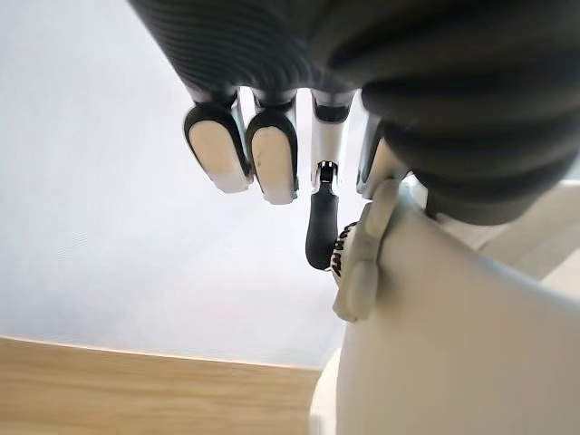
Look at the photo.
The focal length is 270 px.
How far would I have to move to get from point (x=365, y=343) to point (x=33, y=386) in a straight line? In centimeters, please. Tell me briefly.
The real-world distance between point (x=365, y=343) and point (x=33, y=386) is approximately 12.3 centimeters.
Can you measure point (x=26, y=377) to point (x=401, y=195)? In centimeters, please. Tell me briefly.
distance from point (x=26, y=377) to point (x=401, y=195) is roughly 14.9 centimeters
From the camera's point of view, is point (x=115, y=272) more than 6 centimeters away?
yes
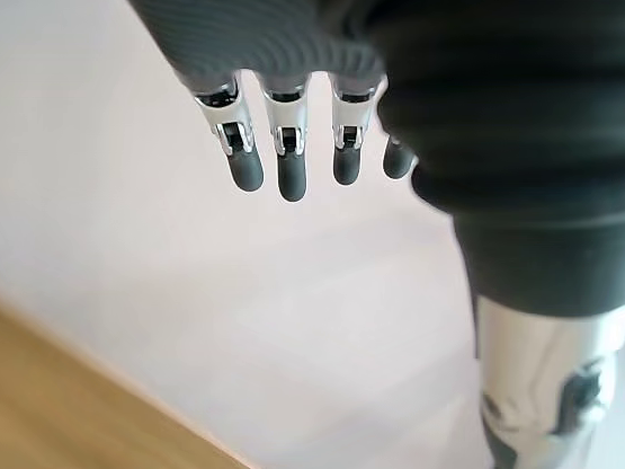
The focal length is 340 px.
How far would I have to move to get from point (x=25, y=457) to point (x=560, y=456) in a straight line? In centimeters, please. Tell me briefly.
The real-world distance between point (x=25, y=457) and point (x=560, y=456) is approximately 16.7 centimeters.
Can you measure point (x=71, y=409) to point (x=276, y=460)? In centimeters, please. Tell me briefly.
distance from point (x=71, y=409) to point (x=276, y=460) is roughly 10.7 centimeters
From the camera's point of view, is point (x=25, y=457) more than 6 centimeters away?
yes
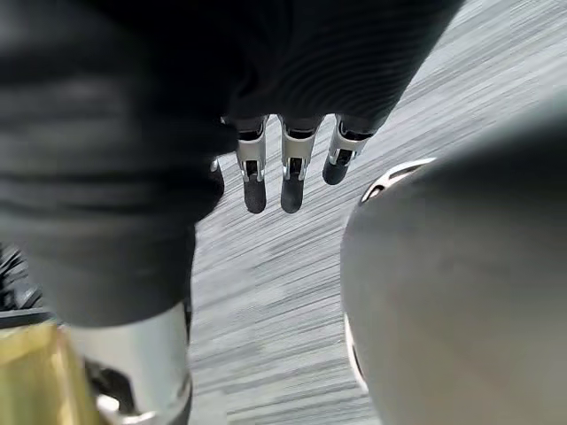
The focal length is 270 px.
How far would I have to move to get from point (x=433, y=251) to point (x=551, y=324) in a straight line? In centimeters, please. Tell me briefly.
The real-world distance between point (x=433, y=251) and point (x=551, y=324) is approximately 5.1 centimeters.
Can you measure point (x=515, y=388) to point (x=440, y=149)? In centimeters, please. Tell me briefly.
distance from point (x=515, y=388) to point (x=440, y=149) is roughly 50.7 centimeters
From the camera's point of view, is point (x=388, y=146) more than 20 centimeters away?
yes
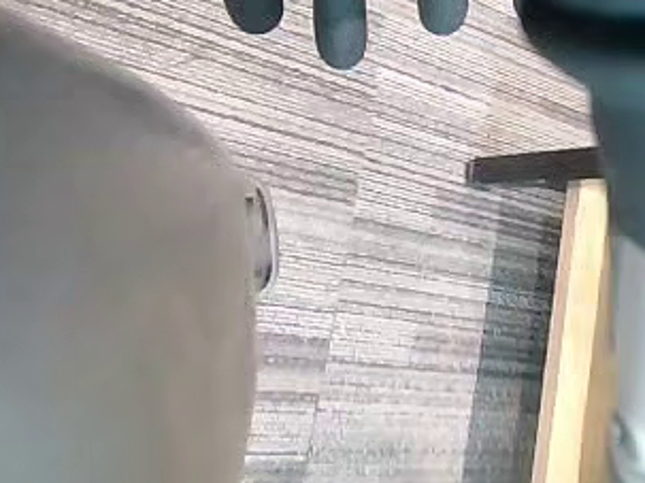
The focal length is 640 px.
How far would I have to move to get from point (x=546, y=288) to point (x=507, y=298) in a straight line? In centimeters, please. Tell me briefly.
The real-world distance between point (x=546, y=288) and point (x=507, y=298) is approximately 4.3 centimeters.
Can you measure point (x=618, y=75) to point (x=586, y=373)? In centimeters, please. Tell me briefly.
distance from point (x=618, y=75) to point (x=586, y=373) is roughly 43.4 centimeters
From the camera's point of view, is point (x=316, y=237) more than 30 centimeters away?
yes
